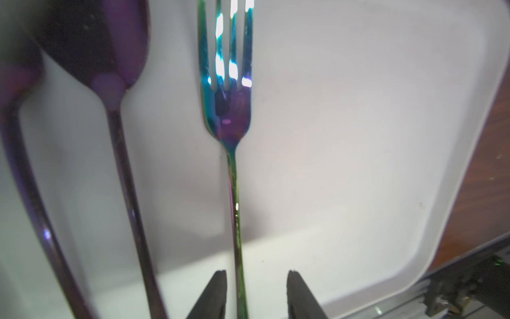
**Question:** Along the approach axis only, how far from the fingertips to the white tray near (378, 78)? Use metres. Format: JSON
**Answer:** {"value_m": 0.070}

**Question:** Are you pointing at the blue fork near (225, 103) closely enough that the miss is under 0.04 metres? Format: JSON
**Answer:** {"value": false}

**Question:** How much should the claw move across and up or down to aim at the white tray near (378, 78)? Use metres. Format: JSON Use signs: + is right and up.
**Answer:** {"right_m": 0.082, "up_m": 0.085}

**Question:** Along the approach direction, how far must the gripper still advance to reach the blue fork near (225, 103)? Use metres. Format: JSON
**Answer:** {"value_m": 0.028}

